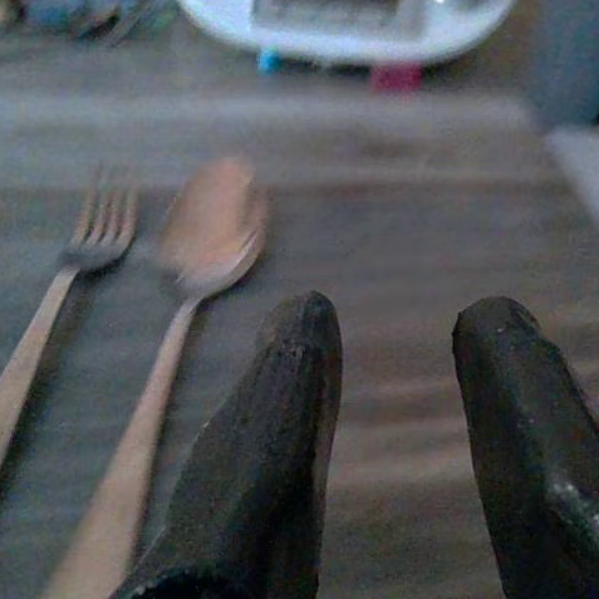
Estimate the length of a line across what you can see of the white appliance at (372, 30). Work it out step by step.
Real span ~ 20.2 cm
Edges: (205, 30), (492, 30)
Span in the image = 492 - 205 = 287 px
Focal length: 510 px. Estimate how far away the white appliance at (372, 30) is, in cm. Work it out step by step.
Depth = focal length * real span / span in the image = 510 * 20.2 / 287 = 35.9 cm
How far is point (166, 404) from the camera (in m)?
0.144
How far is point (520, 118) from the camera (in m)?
0.340
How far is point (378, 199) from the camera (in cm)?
24.1
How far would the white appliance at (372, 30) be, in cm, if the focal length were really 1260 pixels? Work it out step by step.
Depth = focal length * real span / span in the image = 1260 * 20.2 / 287 = 88.7 cm
